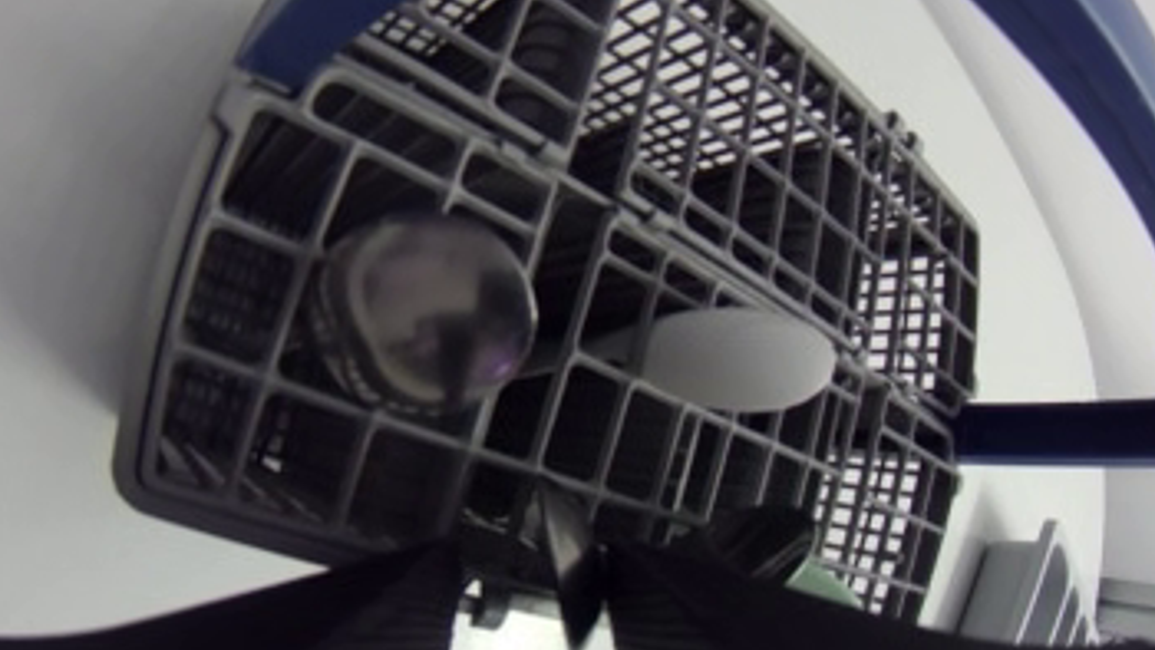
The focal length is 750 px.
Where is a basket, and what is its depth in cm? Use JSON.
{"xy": [598, 189], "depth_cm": 13.3}
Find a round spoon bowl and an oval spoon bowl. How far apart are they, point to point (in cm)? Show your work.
Round spoon bowl: pixel (433, 315), depth ≈ 9.9 cm
Oval spoon bowl: pixel (737, 351), depth ≈ 12.4 cm
Gap across the image ≈ 4.8 cm
Depth gap = 12.4 − 9.9 = 2.5 cm
Distance = √(gap across the image² + depth gap²) = √(4.8² + 2.5²) = 5.4 cm
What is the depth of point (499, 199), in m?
0.124
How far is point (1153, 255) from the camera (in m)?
0.531
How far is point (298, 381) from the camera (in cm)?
10.6
